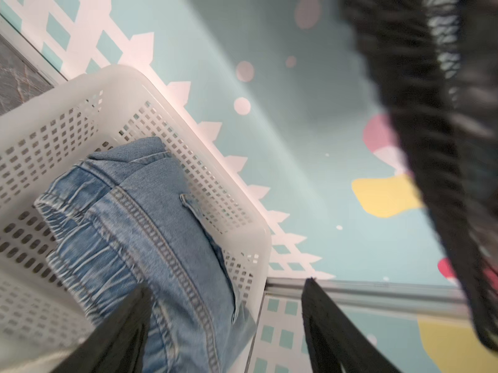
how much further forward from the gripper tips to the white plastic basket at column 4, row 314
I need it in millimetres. Approx. 41 mm.
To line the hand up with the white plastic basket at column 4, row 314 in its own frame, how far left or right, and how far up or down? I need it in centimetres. Go 17.5 cm to the left and 7.4 cm down.
